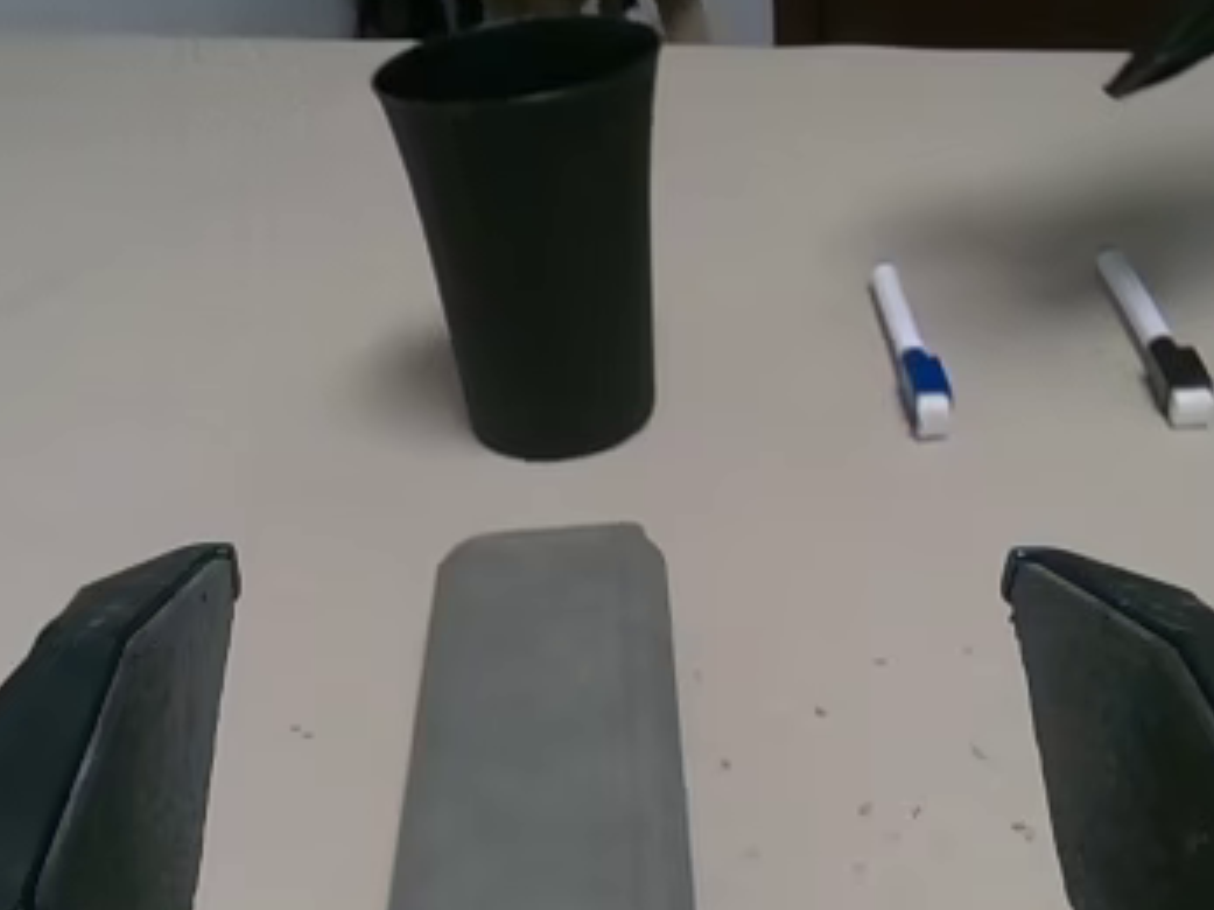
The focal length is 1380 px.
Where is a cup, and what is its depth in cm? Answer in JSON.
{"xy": [519, 120], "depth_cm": 35.1}
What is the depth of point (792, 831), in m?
0.289
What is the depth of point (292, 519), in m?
0.417
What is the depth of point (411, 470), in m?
0.433
